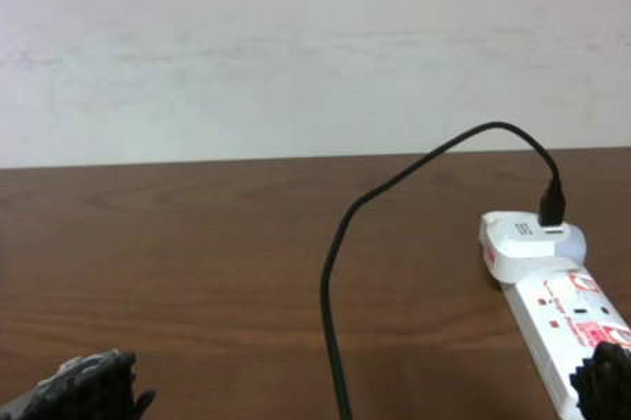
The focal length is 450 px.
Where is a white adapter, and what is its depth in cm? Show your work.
Position in the image: (567, 317)
Endpoints: (518, 327), (598, 288)
Apparent size = √((598 − 518)² + (327 − 288)²) = 89 px
Real size ≈ 6.4 cm
Distance from the camera = focal length × real size ÷ apparent size = 450 × 6.4 ÷ 89 = 32.4 cm
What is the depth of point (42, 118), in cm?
59.5
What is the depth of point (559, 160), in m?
0.563
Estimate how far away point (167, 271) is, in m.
0.412
